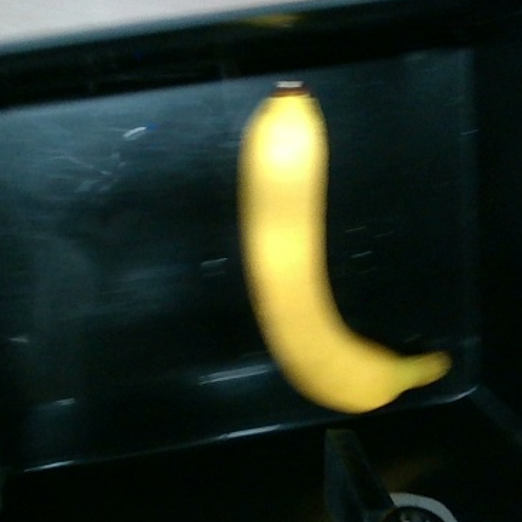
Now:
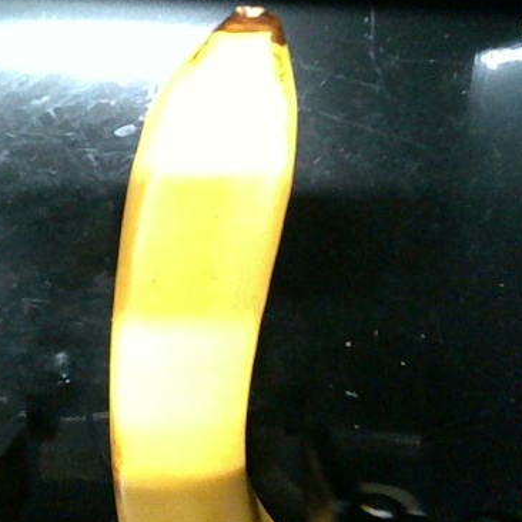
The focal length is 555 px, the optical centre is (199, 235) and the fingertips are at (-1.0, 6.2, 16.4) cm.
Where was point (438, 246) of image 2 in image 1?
[390, 172]
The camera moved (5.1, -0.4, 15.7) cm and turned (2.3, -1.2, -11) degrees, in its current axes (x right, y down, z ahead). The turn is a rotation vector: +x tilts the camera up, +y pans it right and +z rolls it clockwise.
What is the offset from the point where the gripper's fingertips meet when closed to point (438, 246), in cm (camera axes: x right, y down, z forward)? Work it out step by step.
Match in image 1: (390, 172)
Lens distortion: small
Without the rotation = (390, 172) rotated by (-2.3, 1.2, 11) degrees = (409, 233)
Parallax in x = 409 - 438 = -29 px
Pixels from centre = 409 - 199 = 210 px
Depth = (focal length * move right - pixels from centre * move ahead) / parallax = (555 * 5.1 - 210 * 15.7) / (-29) = (2830.5 - 3297) / (-29) = -466.5 / (-29) = 16.1 cm
Right of the camera = (x - centre x) * depth / focal length = (438 - 199) * 16.1 / 555 = 6.9 cm
Down from the camera = (y - centre y) * depth / focal length = (246 - 235) * 16.1 / 555 = 0.3 cm
From the fingertips = (right, down, depth) - fingertips = (6.9, 0.3, 16.1) - (-1.0, 6.2, 16.4) = (7.9, -5.9, -0.3) cm
Between the fingers? no
